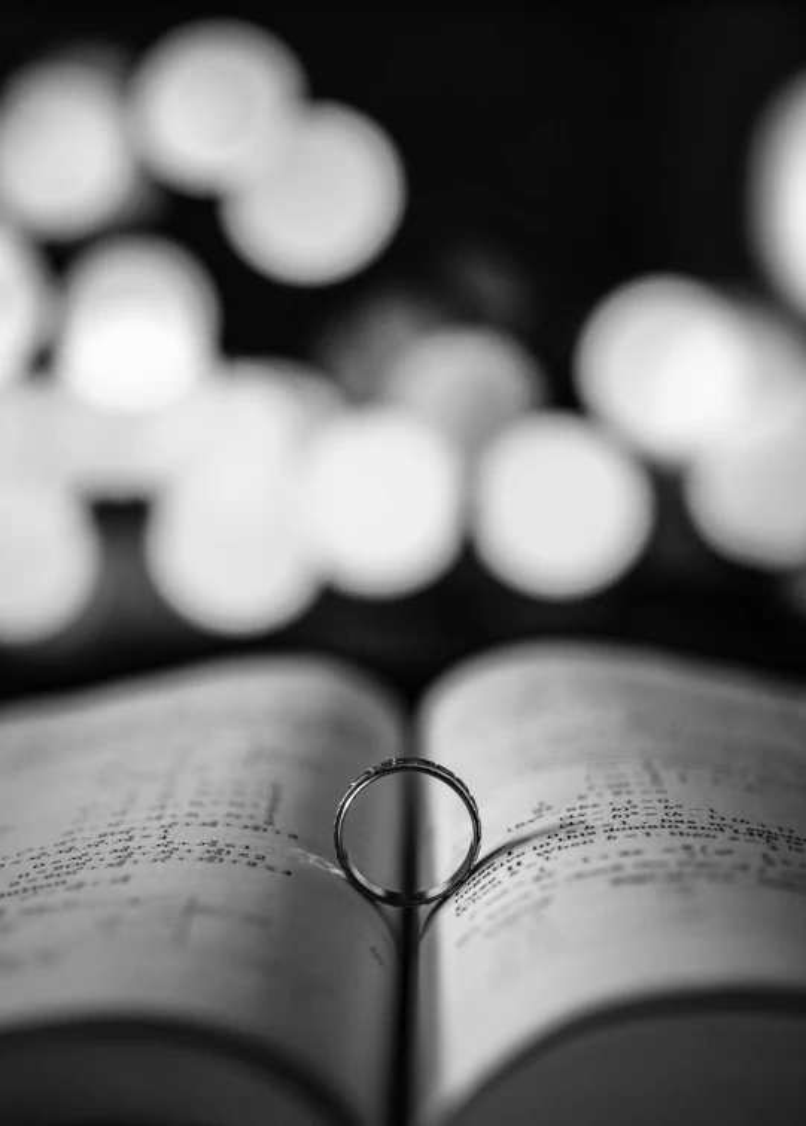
camera depth of the ring near (385, 891):
215 mm
width across the ring near (385, 891):
21 mm
